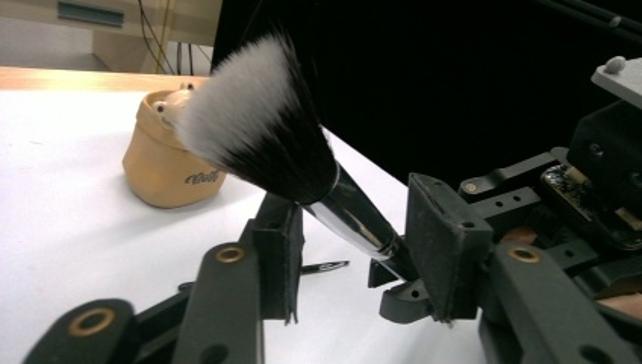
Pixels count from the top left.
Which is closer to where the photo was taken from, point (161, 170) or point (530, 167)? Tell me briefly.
Point (530, 167) is nearer.

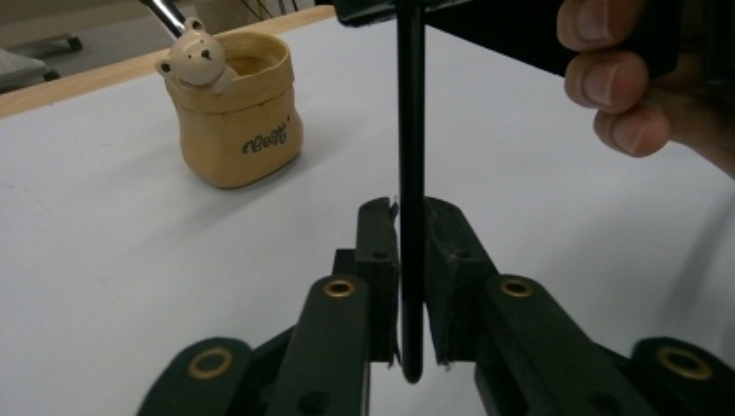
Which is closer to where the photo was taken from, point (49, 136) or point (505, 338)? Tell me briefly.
Point (505, 338) is nearer.

